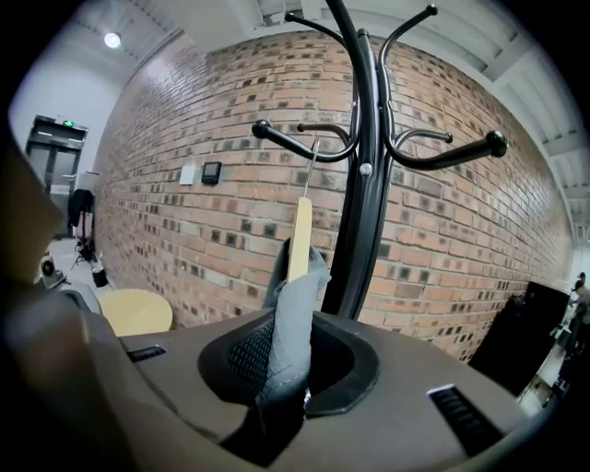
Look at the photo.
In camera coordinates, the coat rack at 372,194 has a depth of 13 centimeters.
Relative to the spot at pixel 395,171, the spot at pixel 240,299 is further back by 12 centimeters.
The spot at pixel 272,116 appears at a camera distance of 47 centimeters.
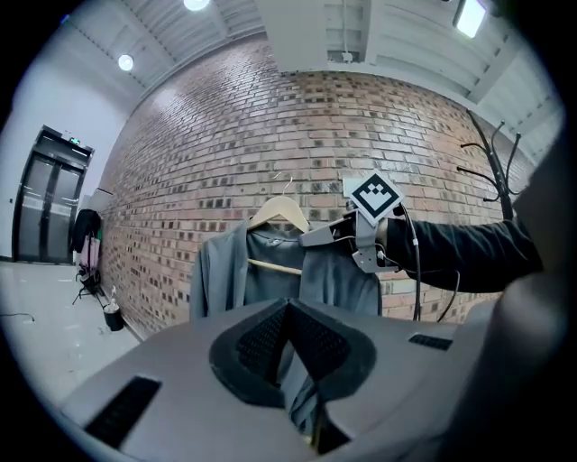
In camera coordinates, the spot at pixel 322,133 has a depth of 67 centimeters.
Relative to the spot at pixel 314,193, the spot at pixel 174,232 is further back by 13 centimeters.
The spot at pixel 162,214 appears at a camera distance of 81 centimeters.
